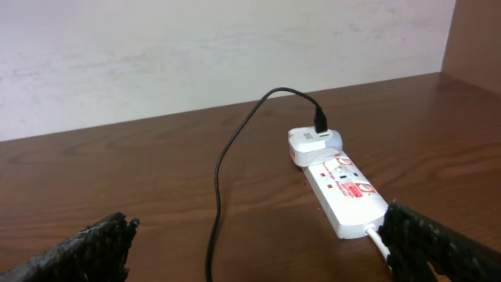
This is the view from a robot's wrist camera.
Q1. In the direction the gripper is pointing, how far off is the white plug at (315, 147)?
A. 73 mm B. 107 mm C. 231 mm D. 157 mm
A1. C. 231 mm

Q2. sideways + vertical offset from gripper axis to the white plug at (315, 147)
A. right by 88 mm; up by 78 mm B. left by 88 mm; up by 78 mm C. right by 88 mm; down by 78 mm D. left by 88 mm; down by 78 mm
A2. C. right by 88 mm; down by 78 mm

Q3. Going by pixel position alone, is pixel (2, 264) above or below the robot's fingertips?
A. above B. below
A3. B. below

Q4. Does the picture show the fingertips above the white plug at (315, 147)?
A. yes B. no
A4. B. no

